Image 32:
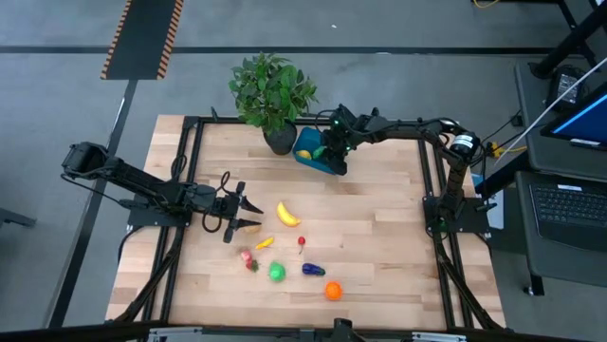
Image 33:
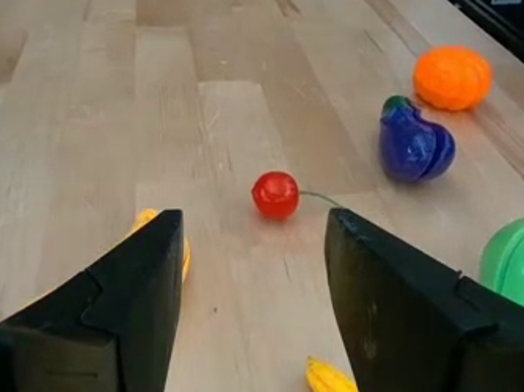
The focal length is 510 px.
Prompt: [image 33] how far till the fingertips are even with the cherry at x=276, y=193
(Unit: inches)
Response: 5.6 in

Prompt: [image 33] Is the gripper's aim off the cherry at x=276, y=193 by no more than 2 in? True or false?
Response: False

